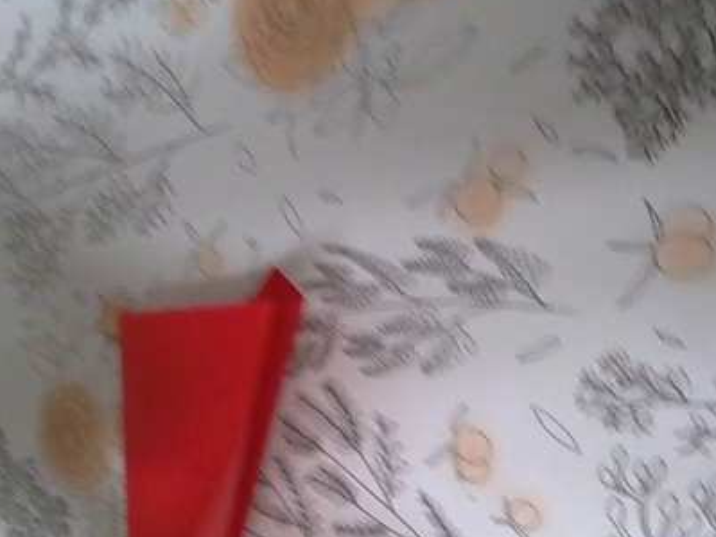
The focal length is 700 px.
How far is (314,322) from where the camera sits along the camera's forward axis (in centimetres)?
19.7

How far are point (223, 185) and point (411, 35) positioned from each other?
0.072 m

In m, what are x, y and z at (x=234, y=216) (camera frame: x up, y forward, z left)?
(0.015, 0.212, 0.037)

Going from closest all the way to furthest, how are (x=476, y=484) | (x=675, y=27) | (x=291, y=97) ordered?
(x=675, y=27) → (x=476, y=484) → (x=291, y=97)

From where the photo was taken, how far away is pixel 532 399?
16.4 cm

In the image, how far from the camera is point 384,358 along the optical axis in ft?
0.607

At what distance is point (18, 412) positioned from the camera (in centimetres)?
27.6

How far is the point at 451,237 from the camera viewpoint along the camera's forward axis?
0.573 ft

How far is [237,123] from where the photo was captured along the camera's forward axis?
0.211m

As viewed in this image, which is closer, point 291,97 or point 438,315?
point 438,315

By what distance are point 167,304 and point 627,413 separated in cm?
14.5

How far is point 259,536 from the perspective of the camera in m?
0.210

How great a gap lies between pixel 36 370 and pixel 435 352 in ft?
0.565

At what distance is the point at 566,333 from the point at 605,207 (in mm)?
29

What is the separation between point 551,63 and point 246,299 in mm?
106

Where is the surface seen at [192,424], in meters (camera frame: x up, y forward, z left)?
(-0.048, 0.212, 0.051)

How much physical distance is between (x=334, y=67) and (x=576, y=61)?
0.065 metres

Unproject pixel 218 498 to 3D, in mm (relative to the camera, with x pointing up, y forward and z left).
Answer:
(-70, 208, 43)

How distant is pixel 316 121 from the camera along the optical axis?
0.641 feet

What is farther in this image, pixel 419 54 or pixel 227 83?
pixel 227 83

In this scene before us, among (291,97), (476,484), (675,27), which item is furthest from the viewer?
(291,97)

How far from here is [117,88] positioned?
23.9 cm
